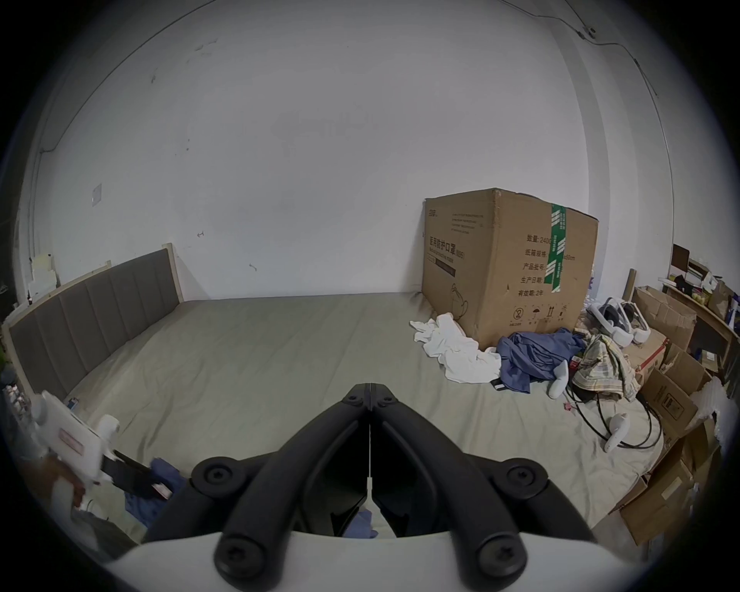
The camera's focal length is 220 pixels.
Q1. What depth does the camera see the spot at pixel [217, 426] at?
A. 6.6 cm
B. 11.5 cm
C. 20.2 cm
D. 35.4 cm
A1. D. 35.4 cm

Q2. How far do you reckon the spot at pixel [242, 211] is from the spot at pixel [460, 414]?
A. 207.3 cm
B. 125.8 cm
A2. B. 125.8 cm

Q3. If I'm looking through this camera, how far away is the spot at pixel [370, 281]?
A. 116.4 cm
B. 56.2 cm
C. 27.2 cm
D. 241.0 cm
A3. A. 116.4 cm

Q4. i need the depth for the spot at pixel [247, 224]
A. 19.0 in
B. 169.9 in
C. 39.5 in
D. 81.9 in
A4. C. 39.5 in

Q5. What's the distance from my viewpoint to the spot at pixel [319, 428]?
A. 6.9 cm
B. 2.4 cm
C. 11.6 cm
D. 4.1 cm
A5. A. 6.9 cm

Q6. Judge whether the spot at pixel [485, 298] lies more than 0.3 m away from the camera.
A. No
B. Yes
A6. B. Yes

